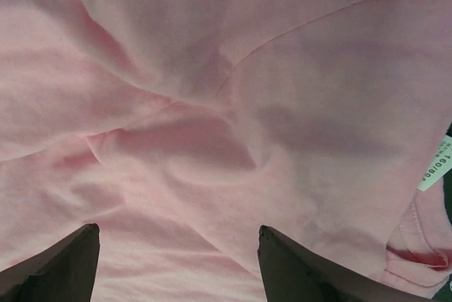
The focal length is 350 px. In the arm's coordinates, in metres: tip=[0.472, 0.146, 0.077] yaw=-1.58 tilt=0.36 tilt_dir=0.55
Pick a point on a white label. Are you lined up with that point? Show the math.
White label: pixel (447, 158)
Where the gripper would land: (199, 161)
Gap right in the image: about 0.128 m
Gap up in the image: about 0.014 m
Image right, in the arm's axes = (cos(yaw), sin(yaw)) = (cos(-1.58), sin(-1.58)) = (-0.009, -1.000)
Image up, in the arm's axes = (-sin(yaw), cos(yaw)) = (1.000, -0.009)
Move = gap right * image right + gap up * image up = 0.128 * (-0.009, -1.000) + 0.014 * (1.000, -0.009) = (0.013, -0.128) m
Target = tip + move = (0.472, 0.146) + (0.013, -0.128) = (0.485, 0.018) m
Distance to move = sqrt(0.013^2 + (-0.128)^2) = 0.129 m
Lined up (within 0.02 m)? 0.129 >= 0.02, so no
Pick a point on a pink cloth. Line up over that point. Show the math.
Pink cloth: pixel (181, 111)
Where the gripper would land: (199, 161)
Gap right in the image: about -0.009 m
Gap up in the image: about 0.031 m
Image right, in the arm's axes = (cos(yaw), sin(yaw)) = (cos(-1.58), sin(-1.58)) = (-0.009, -1.000)
Image up, in the arm's axes = (-sin(yaw), cos(yaw)) = (1.000, -0.009)
Move = gap right * image right + gap up * image up = -0.009 * (-0.009, -1.000) + 0.031 * (1.000, -0.009) = (0.031, 0.009) m
Target = tip + move = (0.472, 0.146) + (0.031, 0.009) = (0.503, 0.155) m
Distance to move = sqrt(0.031^2 + 0.009^2) = 0.032 m
Already lined up (within 0.02 m)? 0.032 >= 0.02, so no
